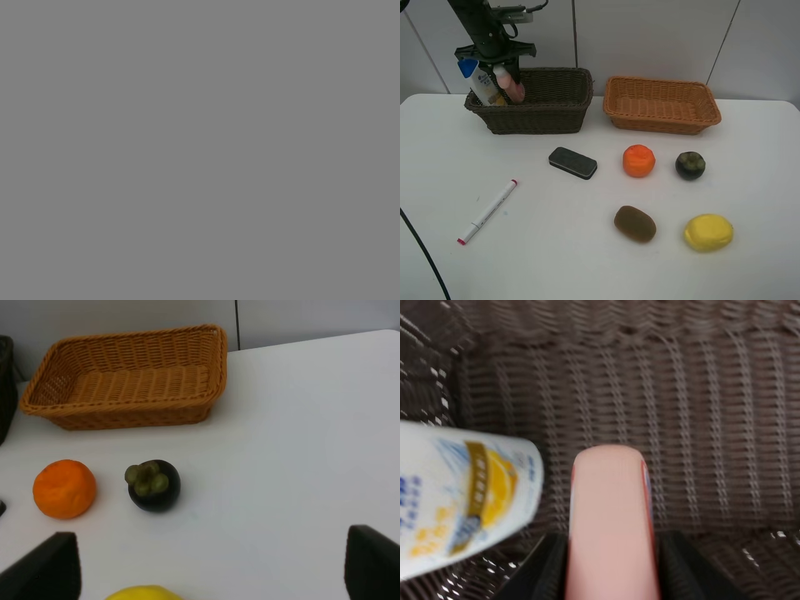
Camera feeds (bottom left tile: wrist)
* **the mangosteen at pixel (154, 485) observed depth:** 42.1 cm
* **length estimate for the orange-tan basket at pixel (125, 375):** 29.2 cm
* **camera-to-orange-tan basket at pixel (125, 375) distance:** 67.3 cm
